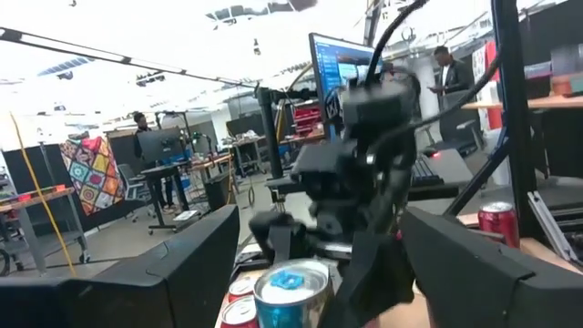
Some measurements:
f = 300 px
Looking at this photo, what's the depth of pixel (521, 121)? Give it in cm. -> 62.5 centimetres
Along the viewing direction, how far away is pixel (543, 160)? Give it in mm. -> 3165 millimetres
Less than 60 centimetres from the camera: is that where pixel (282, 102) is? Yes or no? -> no
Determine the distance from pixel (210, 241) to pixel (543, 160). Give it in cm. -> 412.0 centimetres
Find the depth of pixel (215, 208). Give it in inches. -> 177.2 inches
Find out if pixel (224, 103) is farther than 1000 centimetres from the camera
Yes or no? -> no
